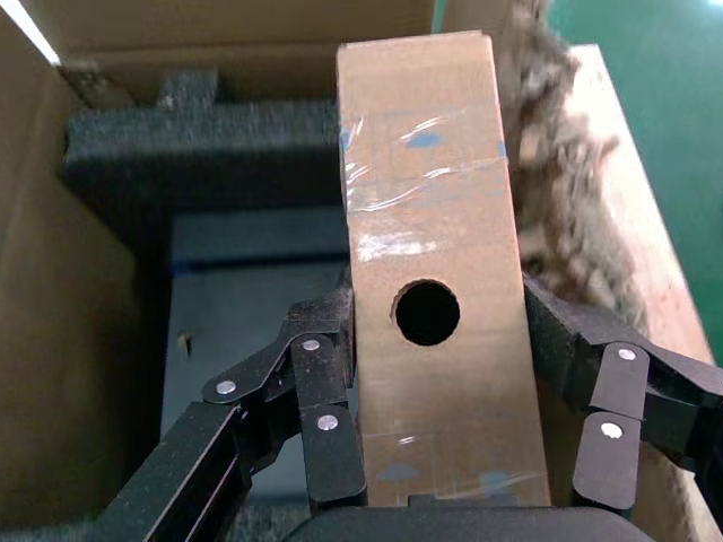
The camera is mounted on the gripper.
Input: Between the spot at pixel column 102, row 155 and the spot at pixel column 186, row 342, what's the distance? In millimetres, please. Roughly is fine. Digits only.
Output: 145
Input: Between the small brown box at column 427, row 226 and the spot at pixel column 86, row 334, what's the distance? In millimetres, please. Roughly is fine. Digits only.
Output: 309
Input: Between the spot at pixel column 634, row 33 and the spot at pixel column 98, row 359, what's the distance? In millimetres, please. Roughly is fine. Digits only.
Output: 1669
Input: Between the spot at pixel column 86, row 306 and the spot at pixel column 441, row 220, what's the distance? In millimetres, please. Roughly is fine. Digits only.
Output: 314
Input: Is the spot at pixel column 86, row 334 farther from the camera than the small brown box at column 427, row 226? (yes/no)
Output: yes
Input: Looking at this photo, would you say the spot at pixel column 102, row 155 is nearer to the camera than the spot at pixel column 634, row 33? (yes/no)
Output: yes
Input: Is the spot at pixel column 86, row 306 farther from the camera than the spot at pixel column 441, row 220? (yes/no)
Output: yes
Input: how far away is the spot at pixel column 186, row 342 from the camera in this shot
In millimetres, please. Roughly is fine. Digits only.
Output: 390
